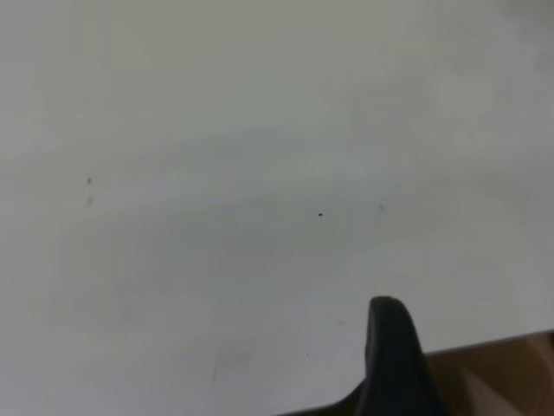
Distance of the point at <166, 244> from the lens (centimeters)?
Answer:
46.3
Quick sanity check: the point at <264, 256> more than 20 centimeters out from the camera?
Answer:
Yes.
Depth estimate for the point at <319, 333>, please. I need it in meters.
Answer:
0.436
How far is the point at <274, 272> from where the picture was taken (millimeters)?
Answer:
455
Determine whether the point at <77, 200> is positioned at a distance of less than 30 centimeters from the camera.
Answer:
No.
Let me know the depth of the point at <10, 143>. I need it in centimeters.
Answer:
49.7
